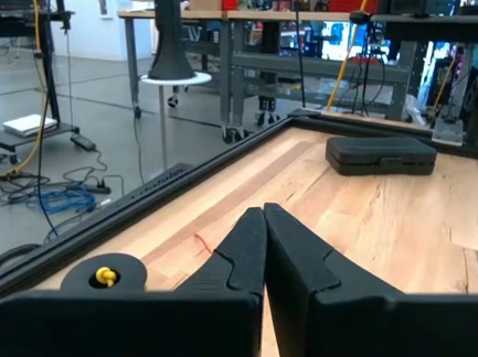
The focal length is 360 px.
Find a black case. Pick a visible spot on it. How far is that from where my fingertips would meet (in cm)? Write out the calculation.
Where the fingertips would meet: pixel (264, 224), depth ≈ 11.0 cm
Black case: pixel (380, 153), depth ≈ 55.8 cm
Ahead = object depth − fingertip depth = 55.8 − 11.0 = 44.8 cm
Right of the fingertips ≈ 22.3 cm
Down from the fingertips ≈ -3.3 cm
Straight-line distance = √(ahead² + right² + down²) = √(44.8² + 22.3² + (-3.3)²) = 50.2 cm
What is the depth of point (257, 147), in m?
0.674
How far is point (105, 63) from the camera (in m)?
5.781
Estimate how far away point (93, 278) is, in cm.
29.0
